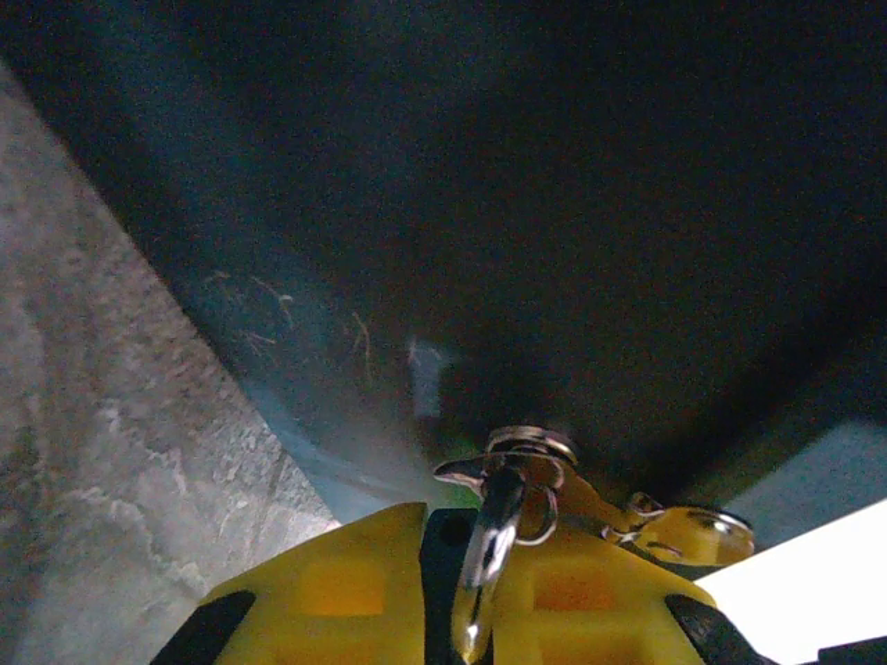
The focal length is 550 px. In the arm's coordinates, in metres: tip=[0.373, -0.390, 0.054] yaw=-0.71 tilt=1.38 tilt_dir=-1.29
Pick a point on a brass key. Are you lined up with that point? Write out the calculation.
Brass key: at (682, 532)
Going straight down, the gripper lands at: (270, 492)
Error right in the image ≈ 0.003 m
Error up in the image ≈ 0.025 m, after correcting for the viewing angle (in raw pixels, the point is below the landing spot)
Image right, in the arm's axes = (cos(yaw), sin(yaw)) = (cos(-0.71), sin(-0.71)) = (0.758, -0.652)
Image up, in the arm's axes = (-sin(yaw), cos(yaw)) = (0.652, 0.758)
Move = error right × image right + error up × image up = 0.003 × (0.758, -0.652) + 0.025 × (0.652, 0.758) = (0.019, 0.017) m
New position = tip + move = (0.373, -0.390) + (0.019, 0.017) = (0.392, -0.373) m
Length of the move = √(0.019² + 0.017²) = 0.025 m
Lined up (within 0.02 m)? 0.025 ≥ 0.02, so no
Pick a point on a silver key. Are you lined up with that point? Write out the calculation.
Silver key: at (488, 532)
Going straight down, the gripper lands at: (270, 492)
Error right in the image ≈ -0.006 m, after correcting for the viewing angle (in raw pixels, the point is right of the landing spot)
Error up in the image ≈ 0.034 m, after correcting for the viewing angle (in raw pixels, the point is below the landing spot)
Image right, in the arm's axes = (cos(yaw), sin(yaw)) = (cos(-0.71), sin(-0.71)) = (0.758, -0.652)
Image up, in the arm's axes = (-sin(yaw), cos(yaw)) = (0.652, 0.758)
Move = error right × image right + error up × image up = -0.006 × (0.758, -0.652) + 0.034 × (0.652, 0.758) = (0.018, 0.030) m
New position = tip + move = (0.373, -0.390) + (0.018, 0.030) = (0.391, -0.360) m
Length of the move = √(0.018² + 0.030²) = 0.035 m
Lined up (within 0.02 m)? 0.035 ≥ 0.02, so no
